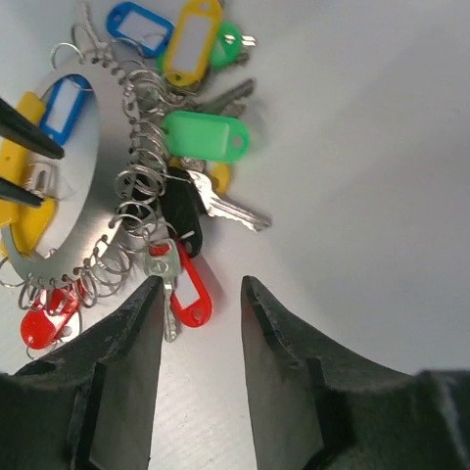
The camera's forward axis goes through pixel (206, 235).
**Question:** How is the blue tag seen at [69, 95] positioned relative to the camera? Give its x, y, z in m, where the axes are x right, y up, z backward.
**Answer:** -0.079, 0.080, -0.240

